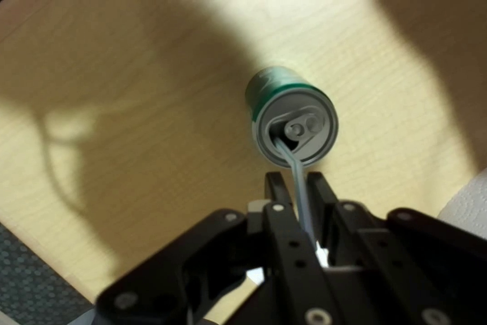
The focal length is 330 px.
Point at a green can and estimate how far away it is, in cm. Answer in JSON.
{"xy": [292, 113], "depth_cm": 21.0}
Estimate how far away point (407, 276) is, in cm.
8.4
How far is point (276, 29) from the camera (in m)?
0.286
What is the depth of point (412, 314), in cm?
7.1
